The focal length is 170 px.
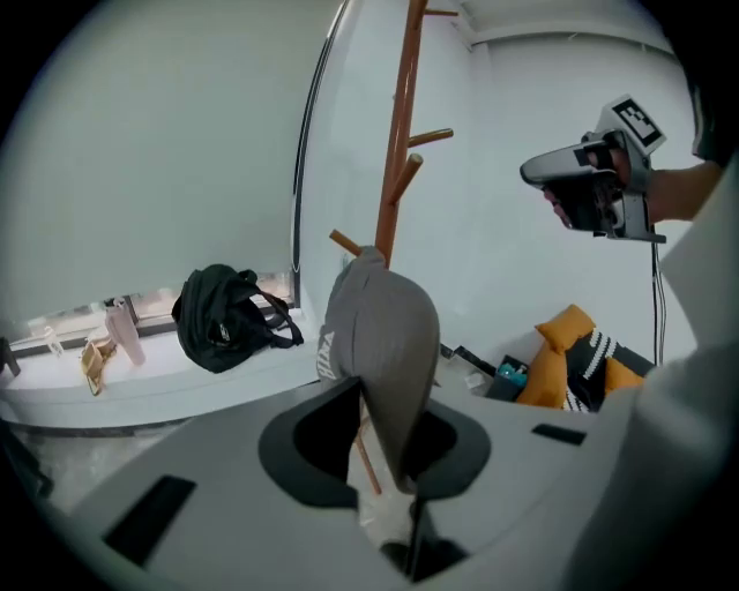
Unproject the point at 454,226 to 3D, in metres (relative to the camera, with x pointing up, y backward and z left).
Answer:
(0.482, -1.115, -0.586)

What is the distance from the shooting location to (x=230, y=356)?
0.43 metres

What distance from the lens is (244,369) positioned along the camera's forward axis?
1.770ft

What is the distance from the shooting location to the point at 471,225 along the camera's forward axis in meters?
1.04

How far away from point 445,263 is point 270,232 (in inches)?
43.84

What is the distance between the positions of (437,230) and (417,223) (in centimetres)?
21.1

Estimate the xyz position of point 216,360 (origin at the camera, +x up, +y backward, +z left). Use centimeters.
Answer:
(-19.8, -40.1, 46.3)

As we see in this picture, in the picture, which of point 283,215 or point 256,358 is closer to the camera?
point 256,358

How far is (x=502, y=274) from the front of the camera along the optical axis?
0.96 metres

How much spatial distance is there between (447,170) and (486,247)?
55.2cm

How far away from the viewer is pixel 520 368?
2.261 ft

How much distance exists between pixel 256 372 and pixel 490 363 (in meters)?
1.37

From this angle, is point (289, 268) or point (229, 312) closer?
point (229, 312)

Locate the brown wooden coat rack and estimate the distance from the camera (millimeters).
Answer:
(402, 150), 222 millimeters

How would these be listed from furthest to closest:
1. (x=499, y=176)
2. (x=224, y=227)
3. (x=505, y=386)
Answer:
(x=499, y=176) → (x=505, y=386) → (x=224, y=227)

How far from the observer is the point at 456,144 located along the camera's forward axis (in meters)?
0.83

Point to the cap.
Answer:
(381, 345)

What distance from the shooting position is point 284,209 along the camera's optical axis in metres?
0.65

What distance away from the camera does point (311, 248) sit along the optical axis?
65.5 cm
